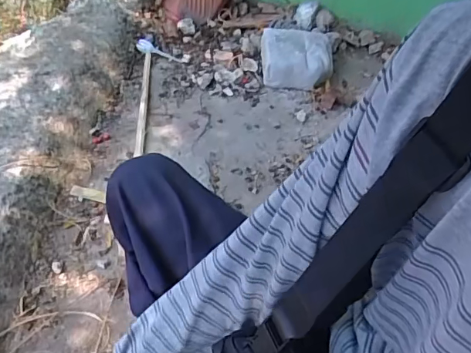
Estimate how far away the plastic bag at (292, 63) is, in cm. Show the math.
Opposite edges: (261, 59), (332, 59)
True size ≈ 23.5 cm
Size in the image = 332 - 261 = 71 px
Focal length ≈ 470 px
Distance = focal length * true size / size in the image = 470 * 23.5 / 71 = 155.6 cm
